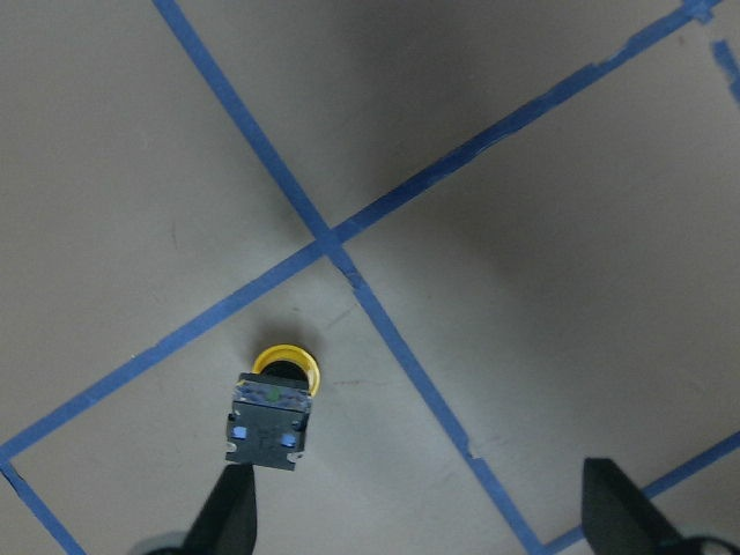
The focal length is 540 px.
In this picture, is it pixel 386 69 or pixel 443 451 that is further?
pixel 443 451

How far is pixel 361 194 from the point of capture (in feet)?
0.98

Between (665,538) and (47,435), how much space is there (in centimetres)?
33.2

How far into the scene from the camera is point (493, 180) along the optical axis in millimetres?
300

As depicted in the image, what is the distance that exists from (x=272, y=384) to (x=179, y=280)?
0.09 metres

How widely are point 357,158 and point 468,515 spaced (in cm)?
22.8

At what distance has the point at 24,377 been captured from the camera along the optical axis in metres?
0.31

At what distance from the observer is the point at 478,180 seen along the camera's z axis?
0.30 meters

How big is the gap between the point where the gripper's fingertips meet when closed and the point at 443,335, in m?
0.16

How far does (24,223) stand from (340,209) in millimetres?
175

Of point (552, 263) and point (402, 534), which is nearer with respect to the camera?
point (552, 263)

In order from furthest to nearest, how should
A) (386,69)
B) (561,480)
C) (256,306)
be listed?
(561,480) → (256,306) → (386,69)

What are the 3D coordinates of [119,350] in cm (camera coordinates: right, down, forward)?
(-14.7, 4.1, 31.1)

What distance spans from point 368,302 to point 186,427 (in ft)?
0.43

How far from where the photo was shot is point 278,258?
0.30 m

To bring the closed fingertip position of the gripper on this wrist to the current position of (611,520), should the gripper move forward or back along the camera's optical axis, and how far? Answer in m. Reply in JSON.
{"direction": "back", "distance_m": 0.033}

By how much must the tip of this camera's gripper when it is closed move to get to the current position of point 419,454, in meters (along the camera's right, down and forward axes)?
(0.016, 0.050, 0.168)

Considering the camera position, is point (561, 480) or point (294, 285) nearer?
point (294, 285)

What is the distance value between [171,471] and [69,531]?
7.6 cm

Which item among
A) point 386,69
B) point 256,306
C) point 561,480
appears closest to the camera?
point 386,69

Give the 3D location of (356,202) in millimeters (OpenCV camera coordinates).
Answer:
(-9, -43, 300)

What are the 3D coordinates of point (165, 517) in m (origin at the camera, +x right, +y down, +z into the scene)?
(-0.128, 0.147, 0.330)

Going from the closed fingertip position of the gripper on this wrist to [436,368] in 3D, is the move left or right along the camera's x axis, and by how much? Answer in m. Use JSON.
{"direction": "right", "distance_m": 0.025}

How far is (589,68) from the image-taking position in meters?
0.29

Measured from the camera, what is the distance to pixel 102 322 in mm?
308

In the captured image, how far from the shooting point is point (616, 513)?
0.407 feet

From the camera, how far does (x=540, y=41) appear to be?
288 mm
